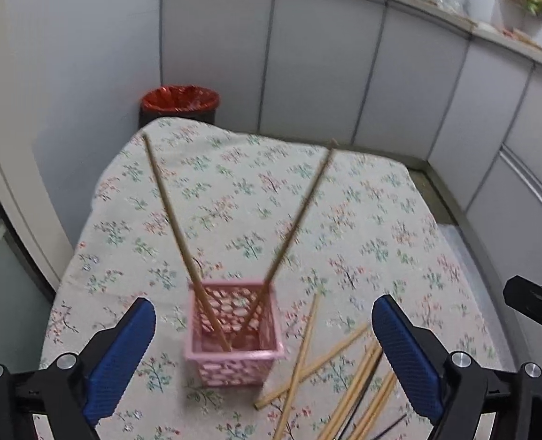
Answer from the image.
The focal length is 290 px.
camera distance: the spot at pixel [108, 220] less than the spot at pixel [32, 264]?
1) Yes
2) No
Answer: 2) No
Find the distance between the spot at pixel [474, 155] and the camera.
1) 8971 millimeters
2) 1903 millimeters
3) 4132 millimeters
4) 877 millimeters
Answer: 4) 877 millimeters
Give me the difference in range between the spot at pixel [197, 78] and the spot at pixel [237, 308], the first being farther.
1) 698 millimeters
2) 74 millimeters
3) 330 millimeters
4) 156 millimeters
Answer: 1) 698 millimeters
